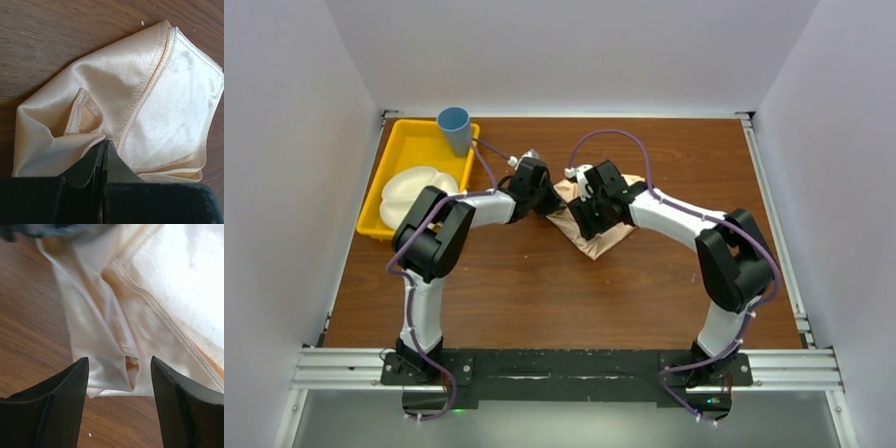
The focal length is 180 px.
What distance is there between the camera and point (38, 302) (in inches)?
7.03

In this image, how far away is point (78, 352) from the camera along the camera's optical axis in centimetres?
18.3

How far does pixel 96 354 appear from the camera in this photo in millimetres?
178

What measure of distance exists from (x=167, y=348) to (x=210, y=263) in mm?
85

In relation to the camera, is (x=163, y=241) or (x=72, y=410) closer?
(x=72, y=410)

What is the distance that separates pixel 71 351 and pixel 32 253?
0.097 metres

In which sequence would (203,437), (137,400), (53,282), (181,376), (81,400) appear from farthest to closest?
(137,400) > (53,282) > (81,400) > (181,376) > (203,437)

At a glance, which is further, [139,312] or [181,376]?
[139,312]

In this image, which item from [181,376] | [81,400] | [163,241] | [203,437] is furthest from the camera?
[163,241]

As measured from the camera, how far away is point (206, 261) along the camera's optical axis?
0.152 m

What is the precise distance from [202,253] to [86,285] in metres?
0.102

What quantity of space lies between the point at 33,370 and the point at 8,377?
0.032 m

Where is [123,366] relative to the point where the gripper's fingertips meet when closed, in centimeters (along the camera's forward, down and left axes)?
(2.7, 0.9, -0.5)

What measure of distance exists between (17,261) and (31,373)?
0.114 metres

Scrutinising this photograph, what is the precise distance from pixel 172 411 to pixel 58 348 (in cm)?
13.7

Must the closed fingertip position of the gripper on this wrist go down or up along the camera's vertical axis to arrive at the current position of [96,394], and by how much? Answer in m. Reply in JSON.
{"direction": "down", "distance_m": 0.043}

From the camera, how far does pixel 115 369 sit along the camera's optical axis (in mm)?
180

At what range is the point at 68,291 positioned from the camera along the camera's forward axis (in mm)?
165

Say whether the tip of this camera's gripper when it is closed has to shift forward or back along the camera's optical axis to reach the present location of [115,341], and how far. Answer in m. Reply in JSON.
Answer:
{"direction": "forward", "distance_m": 0.022}

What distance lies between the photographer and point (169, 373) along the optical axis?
104 mm

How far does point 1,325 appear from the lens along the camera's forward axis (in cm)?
19.0

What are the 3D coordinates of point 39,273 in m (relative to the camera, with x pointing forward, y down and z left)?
(0.170, -0.057, 0.066)

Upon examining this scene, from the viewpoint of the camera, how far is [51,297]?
6.91 inches

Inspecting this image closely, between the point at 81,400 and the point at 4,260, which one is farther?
the point at 4,260

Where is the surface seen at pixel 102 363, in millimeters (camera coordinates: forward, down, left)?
(180, 27, 9)

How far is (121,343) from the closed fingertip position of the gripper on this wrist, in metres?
0.028

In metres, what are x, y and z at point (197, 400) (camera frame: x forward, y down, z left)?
(0.062, 0.022, -0.030)
